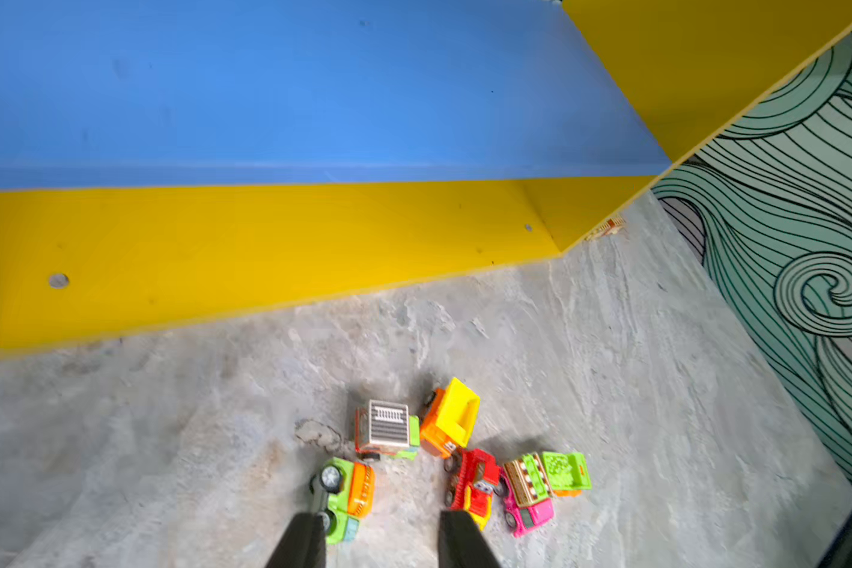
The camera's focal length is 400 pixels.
Relative to the blue board @ (66,61), tell me if the orange vehicle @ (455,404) is right or left in the image. Right
depth check: moving the orange vehicle to the blue board @ (66,61), does it go closer to the camera or farther from it? Closer
On the screen, to get to the orange vehicle, which vertical direction does the blue board @ (66,61) need to take? Down
